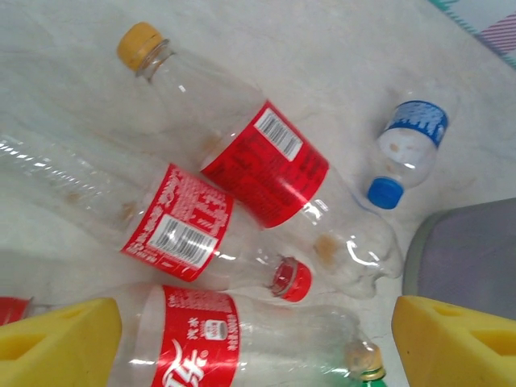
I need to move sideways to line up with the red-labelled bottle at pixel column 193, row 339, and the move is 32mm to the left.
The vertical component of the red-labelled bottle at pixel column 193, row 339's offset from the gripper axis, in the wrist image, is 70mm down.
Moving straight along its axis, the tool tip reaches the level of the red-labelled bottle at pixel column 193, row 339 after 48mm.
